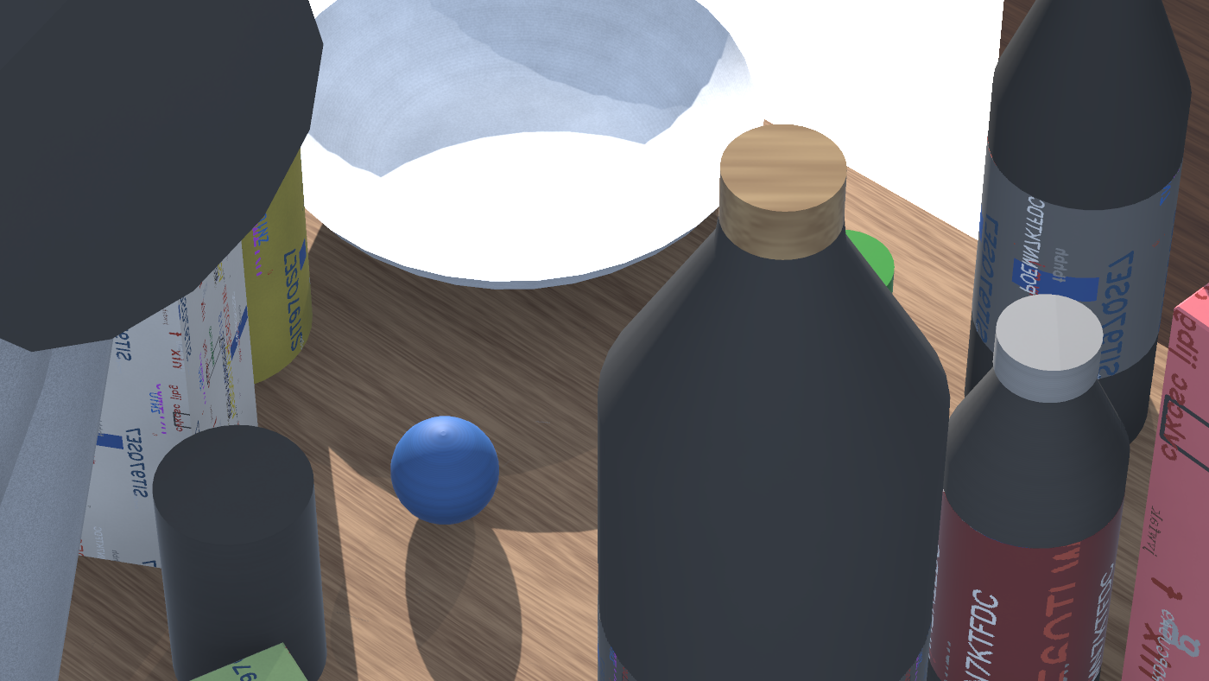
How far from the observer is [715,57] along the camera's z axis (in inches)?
55.99

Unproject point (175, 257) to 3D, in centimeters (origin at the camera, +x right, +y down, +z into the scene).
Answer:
(-8.4, -1.6, 81.0)

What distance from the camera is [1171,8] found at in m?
1.811

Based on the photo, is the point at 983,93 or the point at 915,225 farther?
the point at 983,93

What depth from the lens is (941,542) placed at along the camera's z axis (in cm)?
120.8

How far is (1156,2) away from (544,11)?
0.301m

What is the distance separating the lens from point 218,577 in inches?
47.57

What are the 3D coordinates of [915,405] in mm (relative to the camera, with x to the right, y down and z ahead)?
(76, 16, 1008)

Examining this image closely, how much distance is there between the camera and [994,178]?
1260 millimetres

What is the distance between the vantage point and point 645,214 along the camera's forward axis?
1.396m

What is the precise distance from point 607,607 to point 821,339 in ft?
0.384

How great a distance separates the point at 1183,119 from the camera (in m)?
1.237

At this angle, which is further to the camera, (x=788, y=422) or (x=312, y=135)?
(x=312, y=135)

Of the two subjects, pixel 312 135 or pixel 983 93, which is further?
pixel 983 93

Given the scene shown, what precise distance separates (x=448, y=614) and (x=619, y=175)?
0.200m

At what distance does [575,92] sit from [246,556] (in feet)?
0.980

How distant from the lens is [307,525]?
3.981 feet

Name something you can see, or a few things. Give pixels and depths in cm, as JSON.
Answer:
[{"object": "bottle", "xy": [1030, 506], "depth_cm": 116.9}, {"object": "bowl", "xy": [522, 132], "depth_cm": 142.8}]
